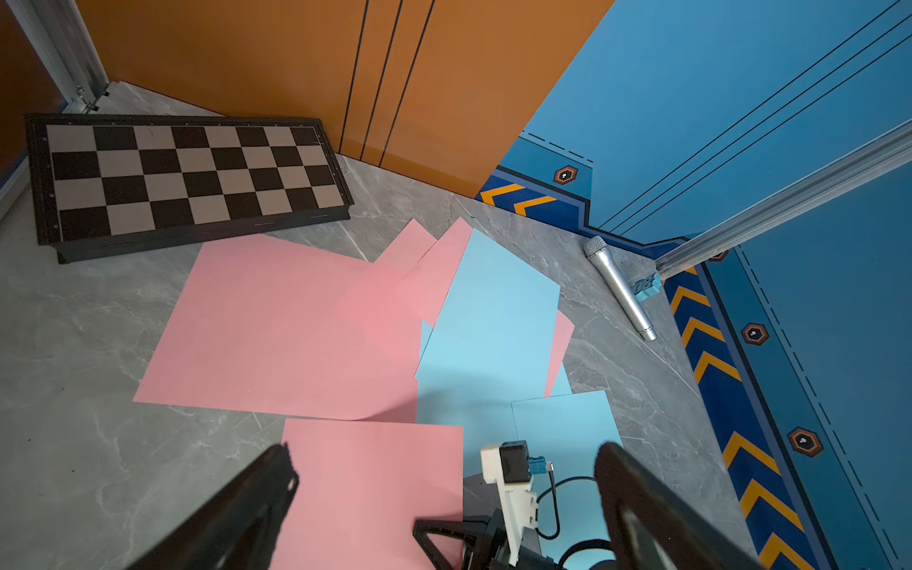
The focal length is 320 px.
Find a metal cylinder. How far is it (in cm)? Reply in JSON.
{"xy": [596, 248], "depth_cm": 69.3}
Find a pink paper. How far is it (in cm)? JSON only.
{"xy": [381, 473], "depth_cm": 35.8}
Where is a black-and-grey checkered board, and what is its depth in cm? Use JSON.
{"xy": [137, 176], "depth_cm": 36.2}
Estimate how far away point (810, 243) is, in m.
0.634
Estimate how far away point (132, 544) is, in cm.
27.5
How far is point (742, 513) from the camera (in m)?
0.594
